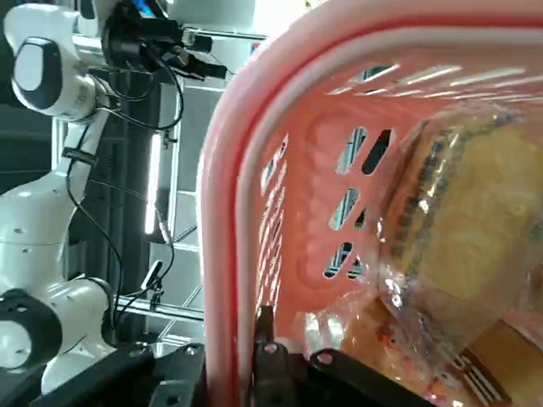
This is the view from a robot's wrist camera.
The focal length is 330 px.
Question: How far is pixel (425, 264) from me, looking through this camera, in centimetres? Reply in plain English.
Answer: Roughly 20.6 centimeters.

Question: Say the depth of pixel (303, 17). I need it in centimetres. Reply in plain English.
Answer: 6.8 centimeters from the camera.

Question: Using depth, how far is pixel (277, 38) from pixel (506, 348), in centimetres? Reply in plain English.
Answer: roughly 20.5 centimeters

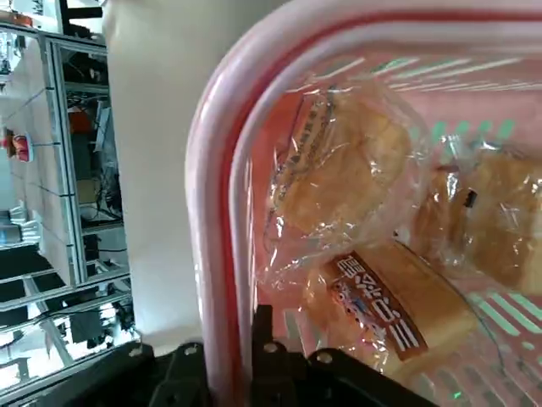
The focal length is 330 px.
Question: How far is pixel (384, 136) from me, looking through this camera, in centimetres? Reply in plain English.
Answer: Roughly 21.6 centimeters.

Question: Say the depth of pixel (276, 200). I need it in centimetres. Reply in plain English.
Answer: 23.1 centimeters from the camera.

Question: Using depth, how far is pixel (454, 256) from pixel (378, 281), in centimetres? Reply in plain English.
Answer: roughly 6.5 centimeters

